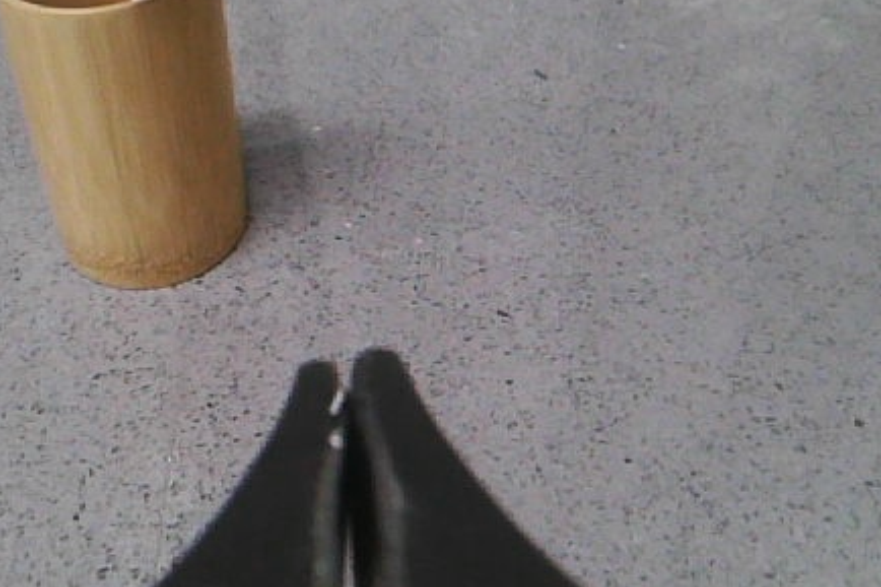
- how much to nudge the hand left or right for the bamboo holder at (120, 80)
(in cm) Return JSON. Count right as positive.
- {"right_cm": -8.0}
- how far is the bamboo holder at (120, 80) in front of gripper along the direction its pointing
(in cm) Return JSON.
- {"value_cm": 22.8}
